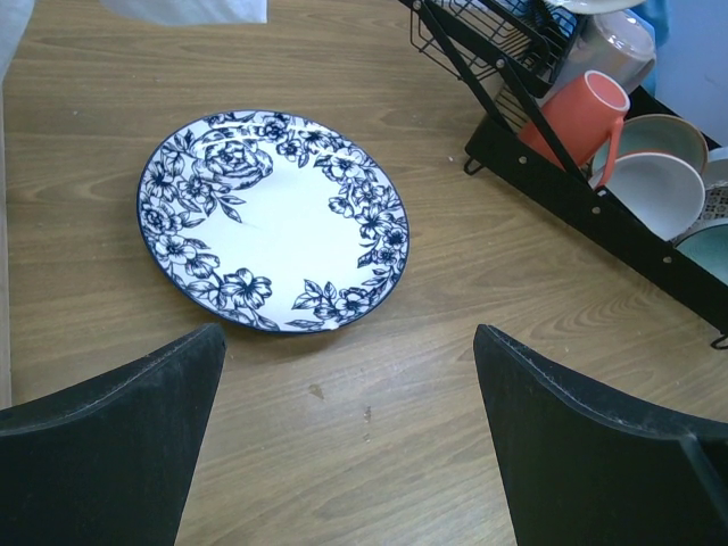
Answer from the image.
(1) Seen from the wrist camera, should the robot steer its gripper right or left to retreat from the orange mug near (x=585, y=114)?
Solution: left
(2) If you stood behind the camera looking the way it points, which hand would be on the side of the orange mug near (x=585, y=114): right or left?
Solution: right
